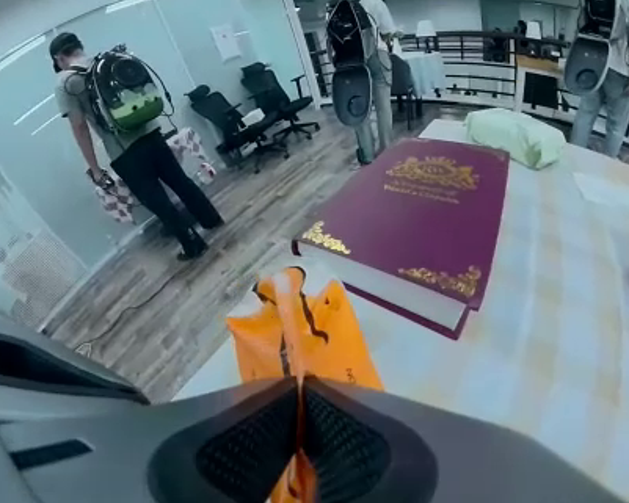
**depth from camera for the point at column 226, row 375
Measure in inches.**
Approximately 7.6 inches

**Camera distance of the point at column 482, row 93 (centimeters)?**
Approximately 257.3 centimeters

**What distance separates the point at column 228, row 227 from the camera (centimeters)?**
Approximately 184.5 centimeters

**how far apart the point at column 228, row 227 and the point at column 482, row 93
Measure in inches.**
Approximately 145.3 inches

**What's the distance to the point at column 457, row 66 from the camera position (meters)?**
Approximately 2.506 meters

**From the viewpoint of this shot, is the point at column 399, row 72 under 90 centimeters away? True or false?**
False

